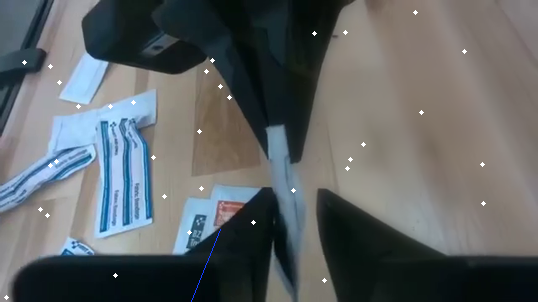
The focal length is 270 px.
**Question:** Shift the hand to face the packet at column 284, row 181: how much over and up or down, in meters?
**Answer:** 0.006 m to the left; 0.014 m up.

